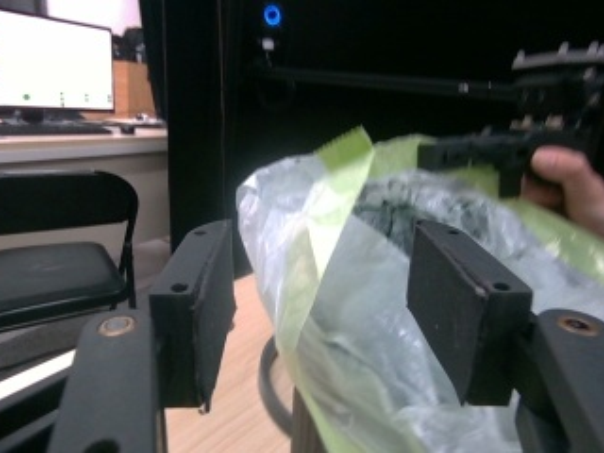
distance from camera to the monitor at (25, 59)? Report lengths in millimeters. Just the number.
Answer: 1505
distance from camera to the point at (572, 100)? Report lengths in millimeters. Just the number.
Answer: 316
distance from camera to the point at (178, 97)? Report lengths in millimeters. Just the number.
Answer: 1470
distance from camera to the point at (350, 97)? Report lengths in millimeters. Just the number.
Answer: 1470
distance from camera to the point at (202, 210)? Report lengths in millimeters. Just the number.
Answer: 1724
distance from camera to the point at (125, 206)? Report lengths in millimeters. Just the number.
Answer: 1081
